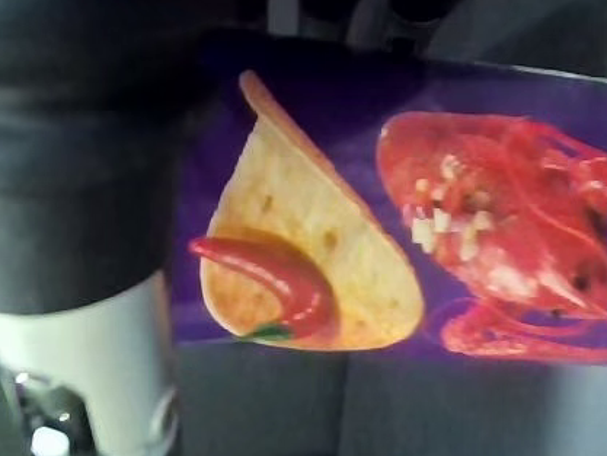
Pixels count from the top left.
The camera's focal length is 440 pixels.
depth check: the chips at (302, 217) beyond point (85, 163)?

yes

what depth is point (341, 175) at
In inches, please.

about 2.9 in

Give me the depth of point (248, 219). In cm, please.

about 7.3 cm

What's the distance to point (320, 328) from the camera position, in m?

about 0.083 m

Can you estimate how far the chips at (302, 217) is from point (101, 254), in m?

about 0.033 m

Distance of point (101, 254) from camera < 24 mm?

no

